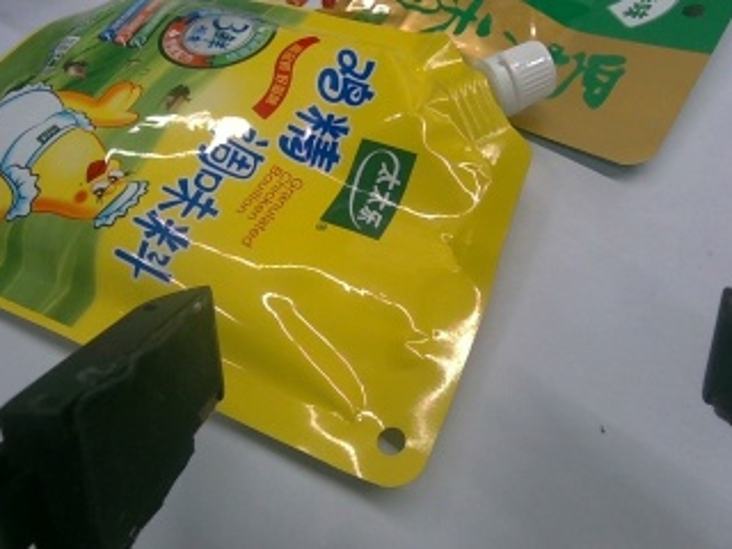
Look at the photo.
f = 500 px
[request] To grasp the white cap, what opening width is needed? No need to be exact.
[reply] 22 mm
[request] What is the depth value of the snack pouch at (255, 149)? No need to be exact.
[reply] 154 mm
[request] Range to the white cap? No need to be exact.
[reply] 163 mm
